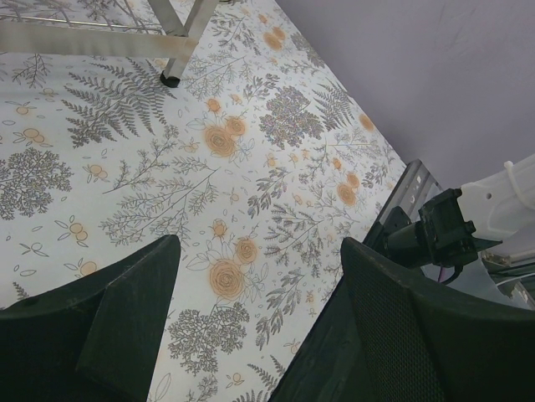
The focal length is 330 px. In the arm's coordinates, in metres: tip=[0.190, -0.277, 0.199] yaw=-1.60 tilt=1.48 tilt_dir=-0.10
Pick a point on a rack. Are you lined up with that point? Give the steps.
Rack: pixel (109, 38)
Going straight down, the gripper lands at: (140, 322)
Gap right in the image ≈ -0.097 m
Gap up in the image ≈ 0.215 m
Image right, in the arm's axes = (cos(yaw), sin(yaw)) = (cos(-1.60), sin(-1.60)) = (-0.029, -1.000)
Image up, in the arm's axes = (-sin(yaw), cos(yaw)) = (1.000, -0.029)
Move = gap right × image right + gap up × image up = -0.097 × (-0.029, -1.000) + 0.215 × (1.000, -0.029) = (0.218, 0.091) m
Target = tip + move = (0.190, -0.277) + (0.218, 0.091) = (0.408, -0.186) m
Distance to move = √(0.218² + 0.091²) = 0.236 m
Lined up (within 0.02 m)? 0.236 ≥ 0.02, so no
